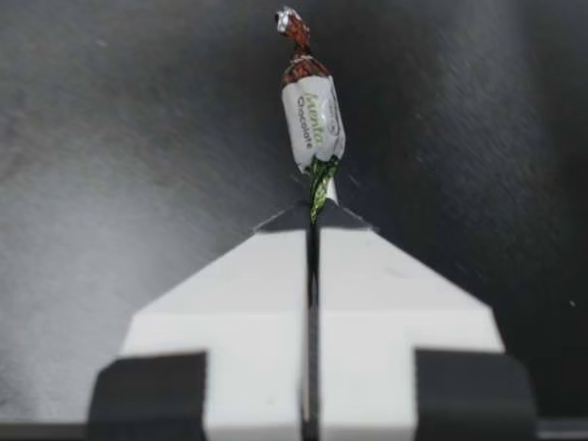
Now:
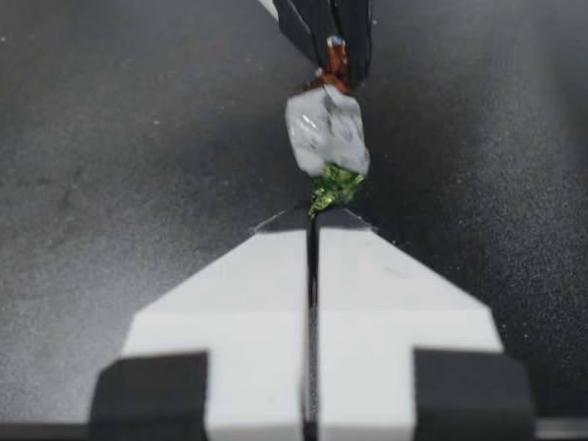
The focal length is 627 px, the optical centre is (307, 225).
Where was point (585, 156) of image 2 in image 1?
[544, 90]
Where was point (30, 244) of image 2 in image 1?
out of view
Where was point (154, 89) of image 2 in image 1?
[97, 5]
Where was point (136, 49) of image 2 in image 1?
out of view
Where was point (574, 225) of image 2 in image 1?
[529, 161]
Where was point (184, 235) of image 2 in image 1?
[138, 168]
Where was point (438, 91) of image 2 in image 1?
[399, 15]
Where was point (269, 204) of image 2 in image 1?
[225, 136]
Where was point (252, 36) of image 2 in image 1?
out of view
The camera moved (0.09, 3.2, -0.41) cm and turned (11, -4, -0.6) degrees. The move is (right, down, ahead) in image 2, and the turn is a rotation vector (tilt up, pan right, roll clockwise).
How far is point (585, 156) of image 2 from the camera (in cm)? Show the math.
In image 1: (544, 90)
Lens distortion: small
Without the rotation = (544, 90) rotated by (-11, 4, 0.6) degrees = (590, 213)
Parallax in y = 213 - 156 = 57 px
Pixels from centre = 213 - 225 = -12 px
Depth = (focal length * move down - pixels from centre * move ahead) / parallax = (627 * 3.2 - (-12) * (-0.41)) / 57 = (2006.4 - 4.92) / 57 = 2001.48 / 57 = 35.1 cm
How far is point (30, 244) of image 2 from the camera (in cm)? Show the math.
In image 1: out of view, so can't triangulate
Depth by eye ~ 40.8 cm
